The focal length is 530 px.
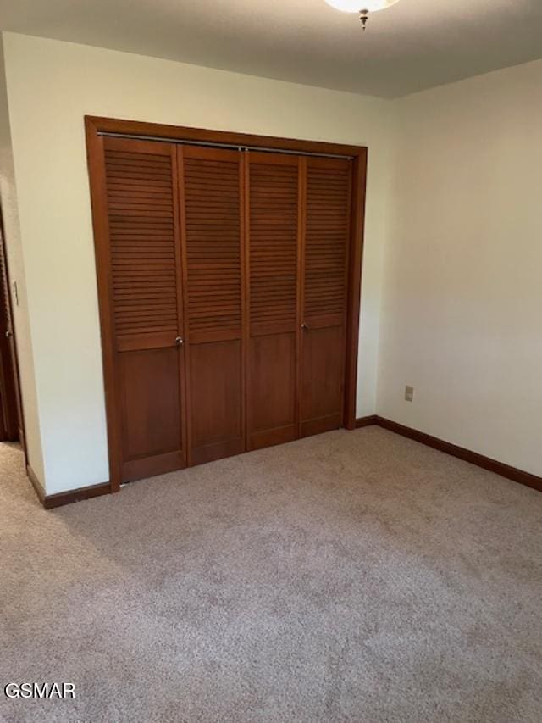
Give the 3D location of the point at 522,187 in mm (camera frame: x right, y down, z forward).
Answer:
(1451, -1000, 3035)

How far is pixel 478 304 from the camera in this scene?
3350mm

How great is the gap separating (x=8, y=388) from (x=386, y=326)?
281 centimetres

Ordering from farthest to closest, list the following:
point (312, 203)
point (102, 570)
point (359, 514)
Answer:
point (312, 203) → point (359, 514) → point (102, 570)

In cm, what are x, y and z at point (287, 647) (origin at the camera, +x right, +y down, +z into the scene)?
(6, 106, 196)

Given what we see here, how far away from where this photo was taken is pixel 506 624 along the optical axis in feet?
6.82

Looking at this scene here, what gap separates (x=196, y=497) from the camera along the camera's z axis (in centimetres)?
306

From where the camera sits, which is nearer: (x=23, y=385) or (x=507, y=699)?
(x=507, y=699)

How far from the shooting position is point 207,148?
310 centimetres

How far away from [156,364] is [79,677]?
1738mm

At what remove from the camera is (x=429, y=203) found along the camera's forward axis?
11.8 feet

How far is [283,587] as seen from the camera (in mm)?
2289

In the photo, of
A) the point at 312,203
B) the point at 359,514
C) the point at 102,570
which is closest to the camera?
the point at 102,570

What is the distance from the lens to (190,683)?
5.90 feet

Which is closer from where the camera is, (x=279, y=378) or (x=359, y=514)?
(x=359, y=514)

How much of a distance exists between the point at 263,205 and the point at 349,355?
1.32 meters

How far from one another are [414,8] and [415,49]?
21.4 inches

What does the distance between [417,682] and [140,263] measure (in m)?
2.40

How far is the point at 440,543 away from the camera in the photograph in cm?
262

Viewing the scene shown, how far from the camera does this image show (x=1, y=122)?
269cm

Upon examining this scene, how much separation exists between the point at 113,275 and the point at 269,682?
213 centimetres

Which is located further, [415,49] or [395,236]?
[395,236]

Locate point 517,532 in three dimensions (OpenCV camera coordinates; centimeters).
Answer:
(127, 88, 271)
